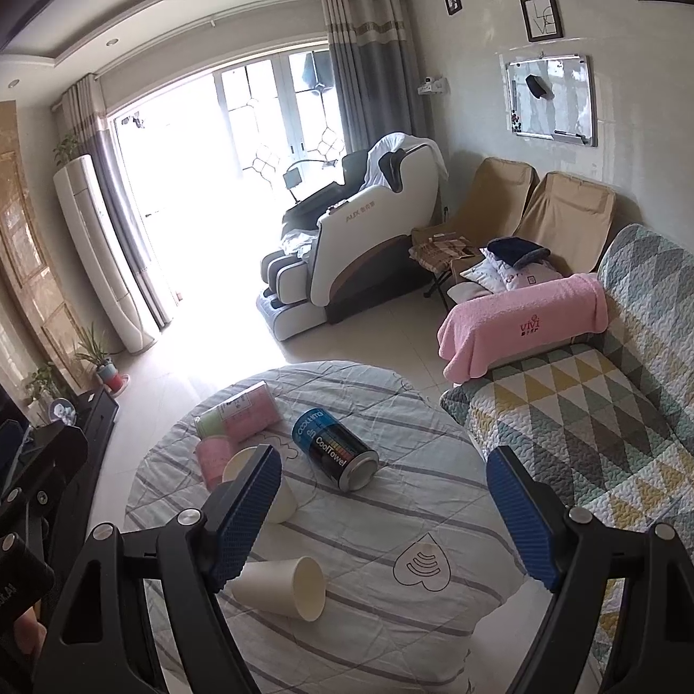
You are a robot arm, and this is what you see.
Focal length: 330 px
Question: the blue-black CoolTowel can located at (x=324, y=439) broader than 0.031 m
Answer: Yep

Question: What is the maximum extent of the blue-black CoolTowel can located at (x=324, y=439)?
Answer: 12.4 cm

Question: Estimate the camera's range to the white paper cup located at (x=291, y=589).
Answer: 24.9 cm

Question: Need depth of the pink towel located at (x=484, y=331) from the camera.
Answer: 90.7 cm

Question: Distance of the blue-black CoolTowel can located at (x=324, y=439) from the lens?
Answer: 40.2 cm

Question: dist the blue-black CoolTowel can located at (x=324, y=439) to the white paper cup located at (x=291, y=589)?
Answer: 19.3 cm

